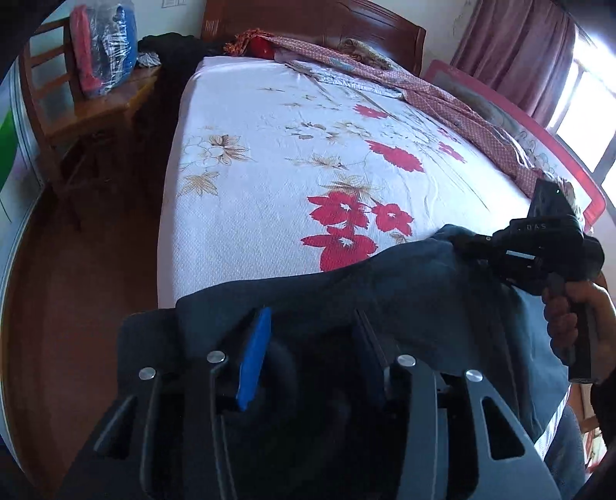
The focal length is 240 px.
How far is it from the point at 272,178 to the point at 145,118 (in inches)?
32.08

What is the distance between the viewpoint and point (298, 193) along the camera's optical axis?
216 millimetres

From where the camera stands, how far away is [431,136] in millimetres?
536

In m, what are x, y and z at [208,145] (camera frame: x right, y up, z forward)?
(-0.114, 0.131, 0.236)

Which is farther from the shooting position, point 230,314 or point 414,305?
point 414,305

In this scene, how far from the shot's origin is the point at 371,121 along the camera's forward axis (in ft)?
1.439

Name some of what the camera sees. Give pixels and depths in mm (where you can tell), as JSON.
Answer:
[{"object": "patterned reddish blanket", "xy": [442, 100], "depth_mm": 793}, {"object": "bed", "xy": [246, 215], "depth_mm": 185}, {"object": "dark navy pants", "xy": [385, 292], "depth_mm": 155}, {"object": "wooden headboard", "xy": [308, 23]}, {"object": "wooden chair", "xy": [77, 115]}]

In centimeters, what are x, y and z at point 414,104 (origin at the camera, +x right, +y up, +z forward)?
(46.9, 67.8, 80.1)

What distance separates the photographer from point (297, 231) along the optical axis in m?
0.186

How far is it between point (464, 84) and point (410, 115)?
1346mm

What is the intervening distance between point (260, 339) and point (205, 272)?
0.246 ft

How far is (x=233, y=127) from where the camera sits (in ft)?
0.908

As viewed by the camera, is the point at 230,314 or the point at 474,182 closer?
the point at 230,314

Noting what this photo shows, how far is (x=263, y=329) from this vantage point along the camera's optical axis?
0.334ft

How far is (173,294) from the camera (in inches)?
5.23

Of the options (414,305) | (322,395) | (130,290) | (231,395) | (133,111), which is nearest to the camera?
(231,395)

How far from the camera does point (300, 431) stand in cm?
9.2

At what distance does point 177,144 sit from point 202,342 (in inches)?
10.07
